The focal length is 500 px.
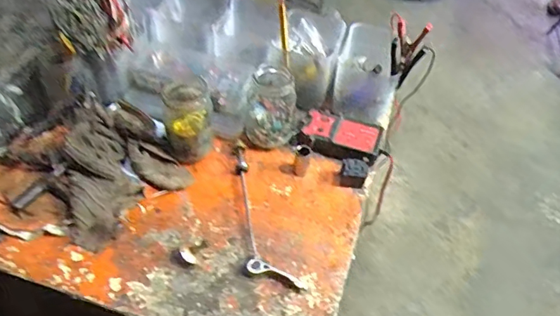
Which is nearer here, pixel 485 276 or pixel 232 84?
pixel 232 84

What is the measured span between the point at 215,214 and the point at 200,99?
13.9 centimetres

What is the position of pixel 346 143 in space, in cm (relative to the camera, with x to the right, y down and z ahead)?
(8.9, -1.9, 66.5)

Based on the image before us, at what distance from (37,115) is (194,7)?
0.279m

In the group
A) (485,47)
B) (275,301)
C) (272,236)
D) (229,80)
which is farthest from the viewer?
(485,47)

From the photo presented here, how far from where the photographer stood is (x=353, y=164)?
635mm

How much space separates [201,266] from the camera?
1.816 feet

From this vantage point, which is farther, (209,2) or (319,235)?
(209,2)

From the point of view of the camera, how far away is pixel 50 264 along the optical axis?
21.37 inches

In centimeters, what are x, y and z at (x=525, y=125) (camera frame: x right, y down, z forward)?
(73.4, -9.6, 149.6)

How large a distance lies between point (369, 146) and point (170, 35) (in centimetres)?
34.8

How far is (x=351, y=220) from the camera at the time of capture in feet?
1.985

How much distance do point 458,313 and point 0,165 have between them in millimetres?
891

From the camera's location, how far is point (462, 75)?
60.98 inches

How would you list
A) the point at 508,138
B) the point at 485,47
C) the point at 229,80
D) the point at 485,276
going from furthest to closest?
the point at 485,47
the point at 508,138
the point at 485,276
the point at 229,80

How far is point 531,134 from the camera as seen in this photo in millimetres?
1482

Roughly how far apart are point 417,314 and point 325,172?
54.1 cm

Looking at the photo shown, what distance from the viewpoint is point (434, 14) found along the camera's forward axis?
67.13 inches

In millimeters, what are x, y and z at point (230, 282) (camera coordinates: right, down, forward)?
(-53, 135, 544)

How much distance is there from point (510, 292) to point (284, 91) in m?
0.772

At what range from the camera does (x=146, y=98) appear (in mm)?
689

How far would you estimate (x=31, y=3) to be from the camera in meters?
0.725
